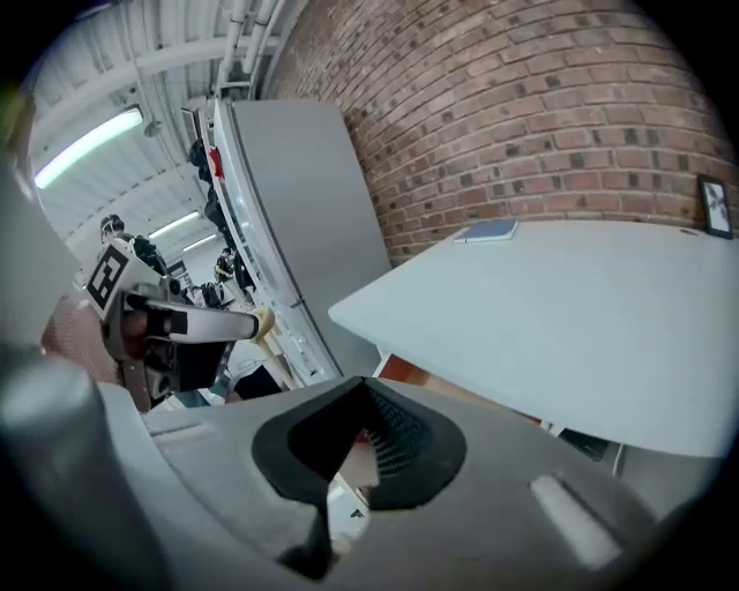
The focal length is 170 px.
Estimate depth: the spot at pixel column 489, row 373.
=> 108 millimeters
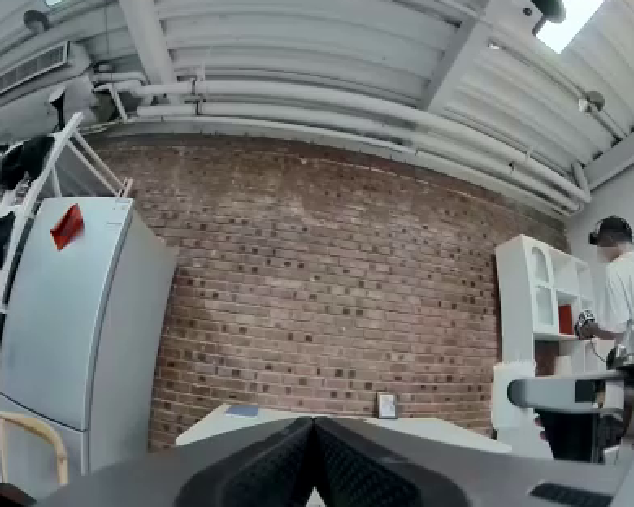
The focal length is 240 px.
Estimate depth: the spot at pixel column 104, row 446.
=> 563 millimeters
